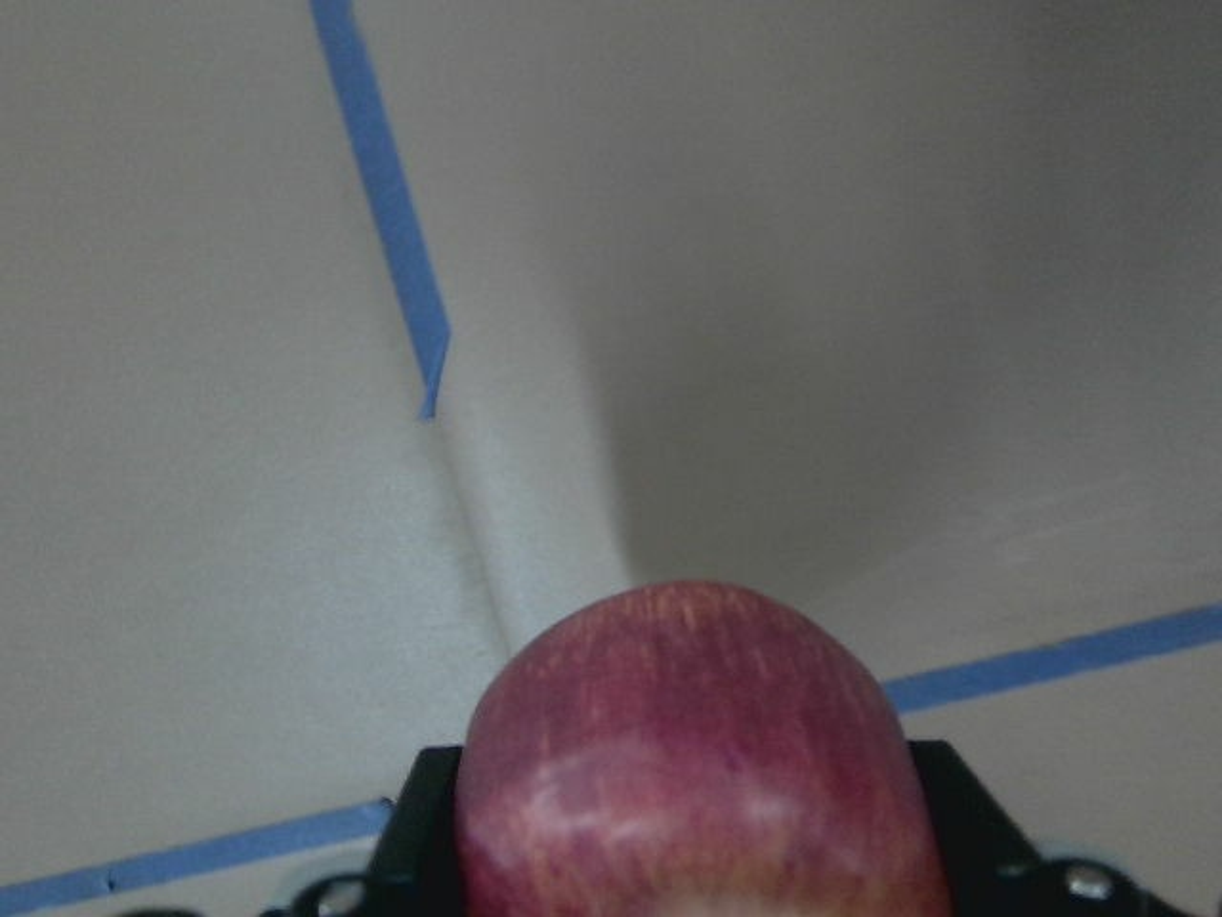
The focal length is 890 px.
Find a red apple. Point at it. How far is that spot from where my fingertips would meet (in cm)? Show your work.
Where the fingertips would meet: pixel (680, 778), depth ≈ 16.0 cm
Red apple: pixel (684, 753), depth ≈ 12.3 cm
Forward = object depth - fingertip depth = 12.3 - 16.0 = -3.7 cm
Right of the fingertips ≈ -0.2 cm
Down from the fingertips ≈ -1.7 cm
Total distance = √(forward² + right² + down²) = √((-3.7)² + (-0.2)² + (-1.7)²) = 4.1 cm
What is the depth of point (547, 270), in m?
0.21
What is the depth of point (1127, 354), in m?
0.20
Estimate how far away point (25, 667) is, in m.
0.24
